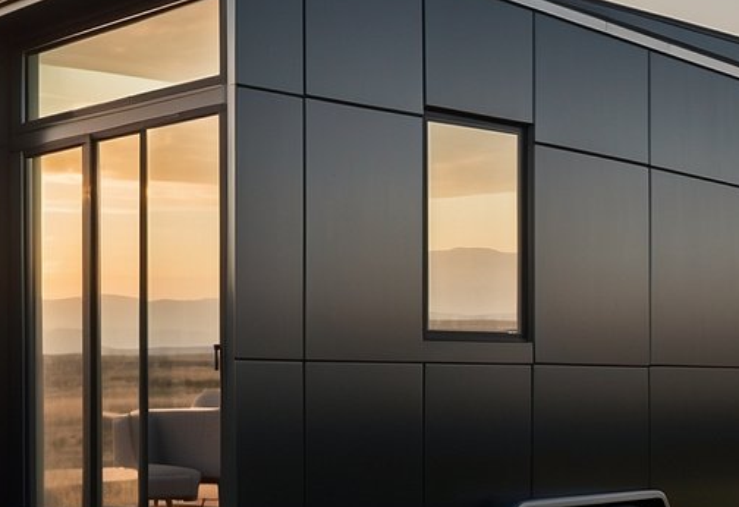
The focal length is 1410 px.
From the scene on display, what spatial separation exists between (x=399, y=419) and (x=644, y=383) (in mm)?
2534

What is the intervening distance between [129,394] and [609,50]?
4.13 m

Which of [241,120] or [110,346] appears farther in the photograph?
[110,346]

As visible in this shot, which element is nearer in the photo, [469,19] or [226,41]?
[226,41]

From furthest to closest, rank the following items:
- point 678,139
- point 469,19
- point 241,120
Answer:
point 678,139
point 469,19
point 241,120

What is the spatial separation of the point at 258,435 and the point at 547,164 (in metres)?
3.06

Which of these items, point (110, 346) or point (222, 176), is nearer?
point (222, 176)

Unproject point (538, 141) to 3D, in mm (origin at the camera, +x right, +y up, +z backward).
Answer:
(1130, 749, -9464)

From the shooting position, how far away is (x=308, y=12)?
8.01 meters

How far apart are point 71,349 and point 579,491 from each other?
3561 mm

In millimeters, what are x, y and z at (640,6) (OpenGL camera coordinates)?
(2100, 1918, -11024)

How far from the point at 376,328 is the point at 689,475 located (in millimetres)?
3399

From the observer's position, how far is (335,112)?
26.9ft

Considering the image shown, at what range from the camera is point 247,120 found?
7682 mm

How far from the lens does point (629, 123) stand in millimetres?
10215

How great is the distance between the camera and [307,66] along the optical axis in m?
8.02

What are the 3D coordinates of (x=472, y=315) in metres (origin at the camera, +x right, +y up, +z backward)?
(0.66, -0.40, -9.09)

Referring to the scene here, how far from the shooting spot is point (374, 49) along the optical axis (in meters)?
8.41

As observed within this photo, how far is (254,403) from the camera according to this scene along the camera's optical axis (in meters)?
7.61

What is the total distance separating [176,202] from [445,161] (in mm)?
1705

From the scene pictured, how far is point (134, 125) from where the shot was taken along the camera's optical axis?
8824mm

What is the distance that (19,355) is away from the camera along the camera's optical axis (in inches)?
392

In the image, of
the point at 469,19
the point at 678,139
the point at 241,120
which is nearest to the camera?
the point at 241,120
